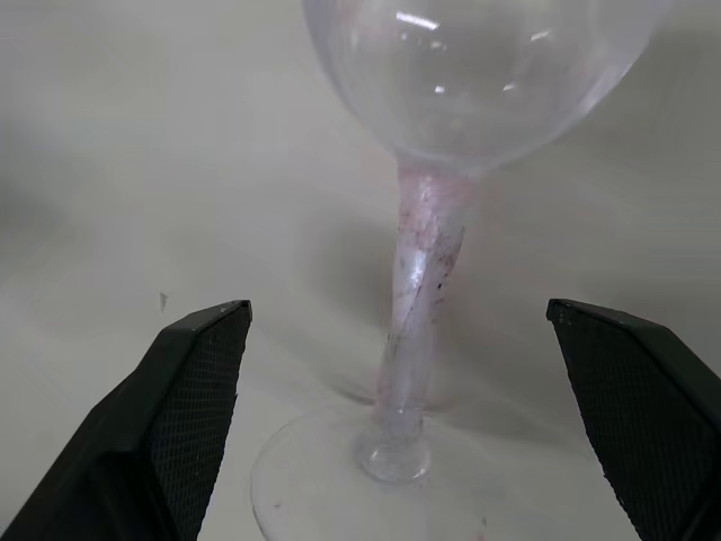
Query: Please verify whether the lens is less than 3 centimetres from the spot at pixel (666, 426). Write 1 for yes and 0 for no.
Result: 0
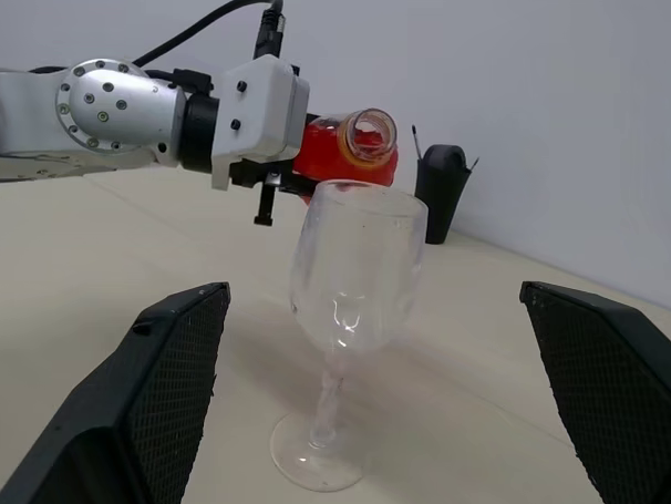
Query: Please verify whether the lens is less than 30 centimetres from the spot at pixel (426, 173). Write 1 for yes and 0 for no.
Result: 0
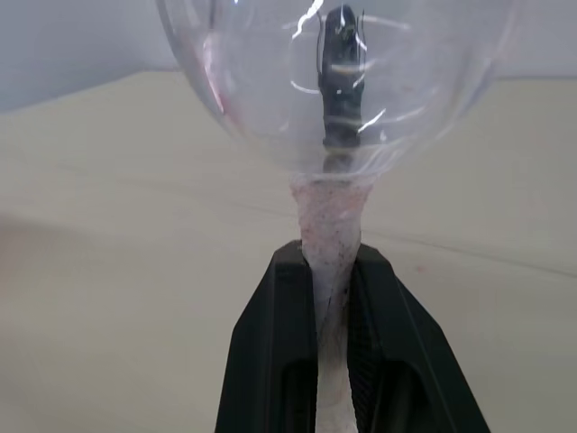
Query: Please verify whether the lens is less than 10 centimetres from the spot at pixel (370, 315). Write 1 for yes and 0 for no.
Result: 1
